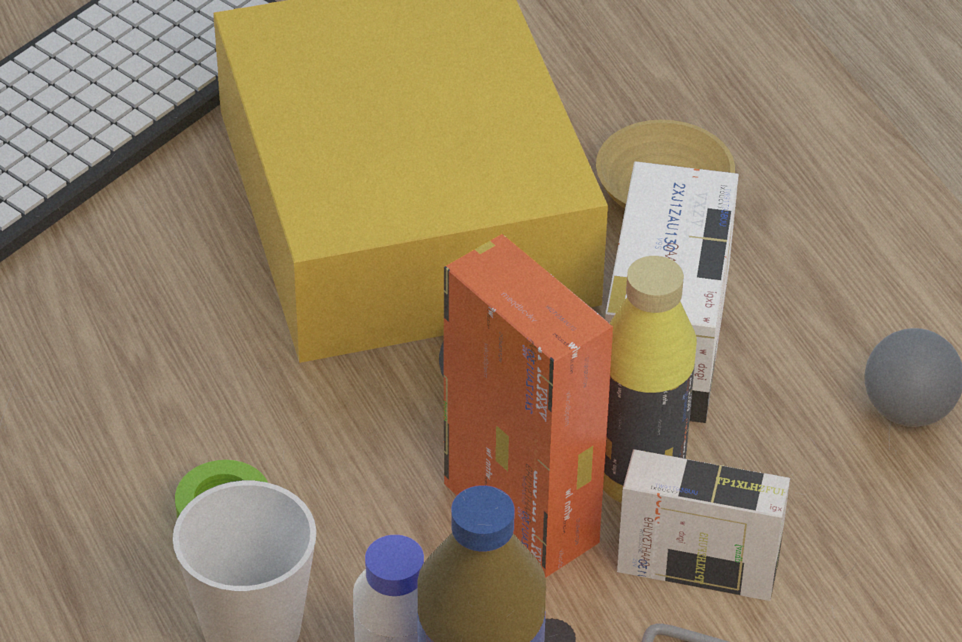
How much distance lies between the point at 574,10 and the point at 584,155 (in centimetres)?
25.2

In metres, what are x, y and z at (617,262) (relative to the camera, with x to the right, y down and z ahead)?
(0.078, -0.033, 1.576)

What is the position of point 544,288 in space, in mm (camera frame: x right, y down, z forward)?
(33, -17, 1429)

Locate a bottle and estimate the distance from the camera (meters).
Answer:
(482, 577), 1.318 meters

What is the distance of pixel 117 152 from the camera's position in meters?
1.736

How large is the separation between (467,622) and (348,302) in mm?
327

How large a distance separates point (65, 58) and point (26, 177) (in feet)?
0.378

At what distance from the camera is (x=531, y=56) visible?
5.567 ft

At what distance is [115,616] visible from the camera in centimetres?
149.7

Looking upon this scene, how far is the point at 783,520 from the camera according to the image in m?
1.489

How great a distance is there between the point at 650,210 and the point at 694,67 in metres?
0.242

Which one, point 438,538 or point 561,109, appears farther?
point 561,109

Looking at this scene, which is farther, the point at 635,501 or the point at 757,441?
the point at 757,441

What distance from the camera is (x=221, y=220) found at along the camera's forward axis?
67.50 inches

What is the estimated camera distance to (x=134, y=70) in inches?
70.37

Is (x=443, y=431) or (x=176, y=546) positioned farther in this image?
(x=443, y=431)

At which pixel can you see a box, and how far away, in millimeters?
(399, 158), 1631 millimeters

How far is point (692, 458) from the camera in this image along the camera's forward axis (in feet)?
5.186

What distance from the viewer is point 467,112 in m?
1.660
